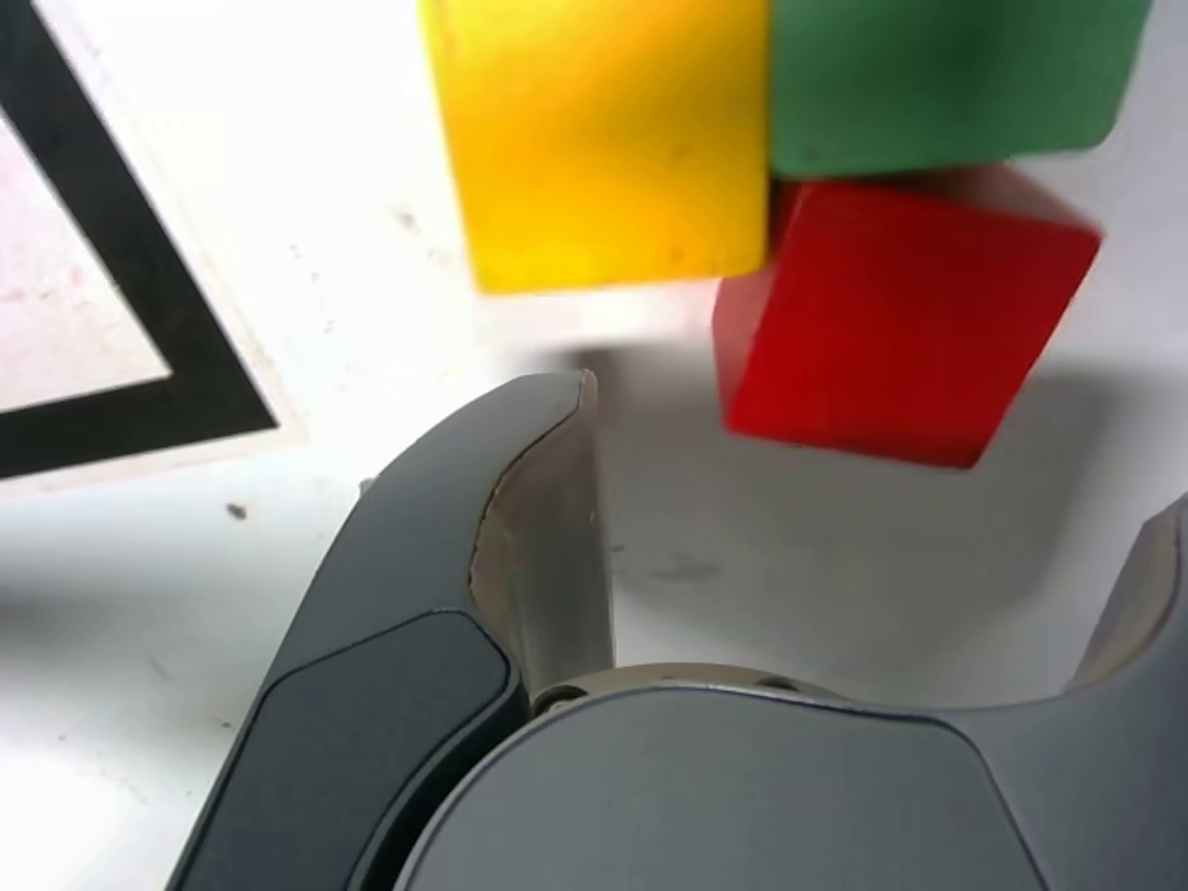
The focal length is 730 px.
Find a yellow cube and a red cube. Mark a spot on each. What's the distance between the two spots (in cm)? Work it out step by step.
Yellow cube: pixel (604, 130), depth: about 8.8 cm
Red cube: pixel (901, 316), depth: about 9.7 cm
Gap in the image plane: about 4.5 cm
Depth gap = 9.7 - 8.8 = 0.9 cm
Total distance = sqrt(gap in the image plane^2 + depth gap^2) = sqrt(4.5^2 + 0.9^2) = 4.6 cm
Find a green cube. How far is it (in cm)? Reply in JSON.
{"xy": [947, 77], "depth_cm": 8.1}
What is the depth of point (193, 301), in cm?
15.1
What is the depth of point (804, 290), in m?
0.096
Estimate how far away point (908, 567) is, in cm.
18.0
